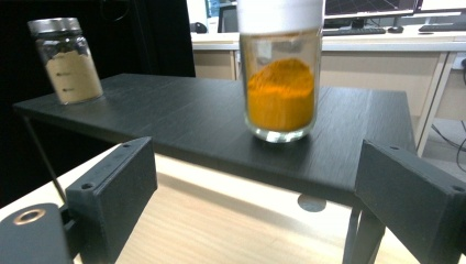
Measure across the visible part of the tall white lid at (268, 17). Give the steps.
Real span ~ 6.2 cm
Edge pixels: (239, 17), (322, 17)
Apparent span = 322 - 239 = 83 px
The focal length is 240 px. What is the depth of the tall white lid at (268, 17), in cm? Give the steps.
Depth = focal length * real span / apparent span = 240 * 6.2 / 83 = 17.9 cm
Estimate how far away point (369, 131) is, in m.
0.23
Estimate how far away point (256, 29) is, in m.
0.18
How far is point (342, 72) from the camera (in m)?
1.41
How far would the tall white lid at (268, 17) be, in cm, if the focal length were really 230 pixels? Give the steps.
Depth = focal length * real span / apparent span = 230 * 6.2 / 83 = 17.2 cm
